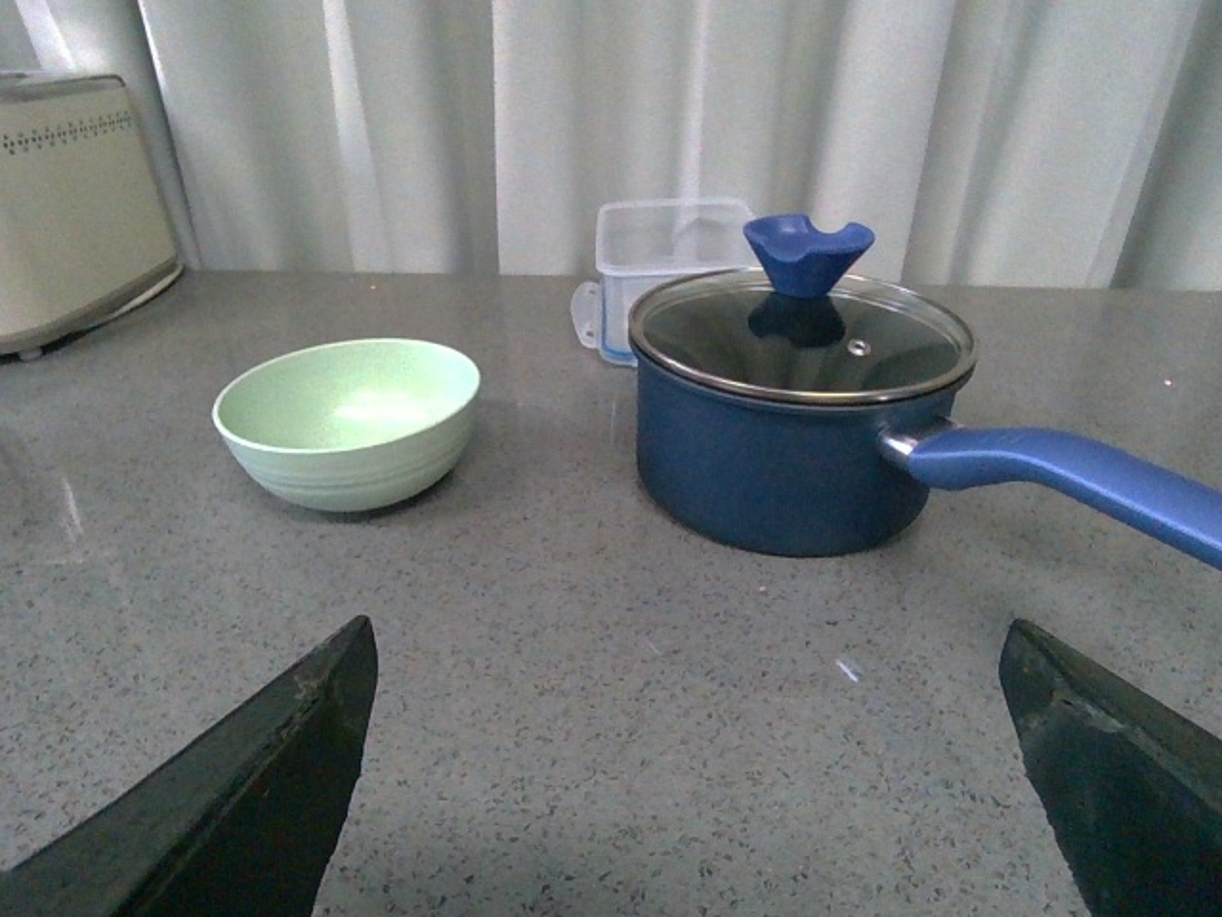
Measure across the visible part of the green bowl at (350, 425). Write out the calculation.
True span: about 11.6 cm
Edges: (226, 444), (471, 409)
Span in the image = sqrt((471 - 226)^2 + (444 - 409)^2) = 247 px
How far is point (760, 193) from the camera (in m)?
0.718
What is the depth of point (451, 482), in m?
0.430
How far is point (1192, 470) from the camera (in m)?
0.446
